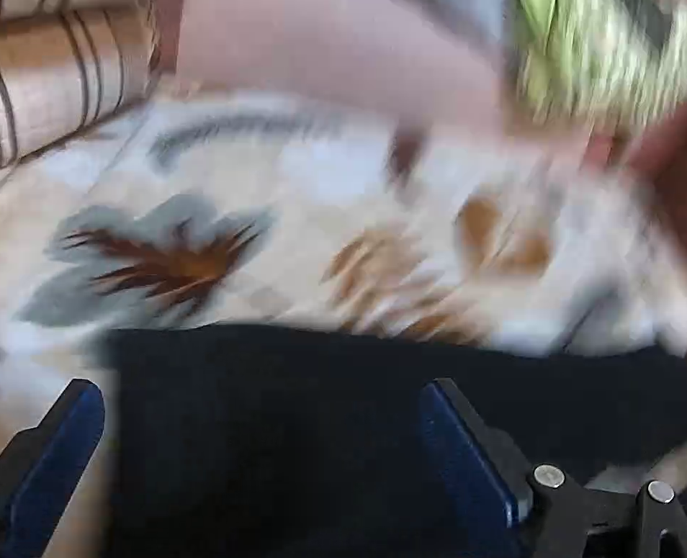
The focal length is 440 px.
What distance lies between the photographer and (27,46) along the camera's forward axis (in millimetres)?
206

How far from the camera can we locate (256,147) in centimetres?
37.3

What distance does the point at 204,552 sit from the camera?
146 mm

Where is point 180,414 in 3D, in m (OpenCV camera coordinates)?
(-0.069, 0.060, 0.178)

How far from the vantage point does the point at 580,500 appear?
2.73 inches

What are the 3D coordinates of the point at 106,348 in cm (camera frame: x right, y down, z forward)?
(-11.3, 3.5, 19.0)

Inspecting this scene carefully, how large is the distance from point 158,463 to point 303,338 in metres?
0.095

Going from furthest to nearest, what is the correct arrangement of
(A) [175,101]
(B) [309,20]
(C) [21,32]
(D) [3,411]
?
(B) [309,20]
(A) [175,101]
(C) [21,32]
(D) [3,411]

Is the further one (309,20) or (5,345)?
(309,20)

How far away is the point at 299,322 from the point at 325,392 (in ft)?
0.190

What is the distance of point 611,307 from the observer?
404 millimetres

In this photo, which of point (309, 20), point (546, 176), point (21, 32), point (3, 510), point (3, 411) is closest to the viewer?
point (3, 510)

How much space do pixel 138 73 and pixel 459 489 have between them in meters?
0.358

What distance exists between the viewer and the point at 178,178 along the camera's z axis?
30.3 centimetres

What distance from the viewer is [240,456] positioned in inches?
6.94

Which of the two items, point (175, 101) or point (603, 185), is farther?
point (603, 185)

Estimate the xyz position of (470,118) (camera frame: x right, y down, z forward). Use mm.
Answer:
(180, -213, 561)

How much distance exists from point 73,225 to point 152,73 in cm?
17.7

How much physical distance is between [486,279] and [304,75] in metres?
0.316

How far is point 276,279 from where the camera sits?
271 mm

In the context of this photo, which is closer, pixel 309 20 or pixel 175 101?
pixel 175 101

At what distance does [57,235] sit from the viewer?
0.220m

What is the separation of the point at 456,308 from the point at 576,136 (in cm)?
47.5
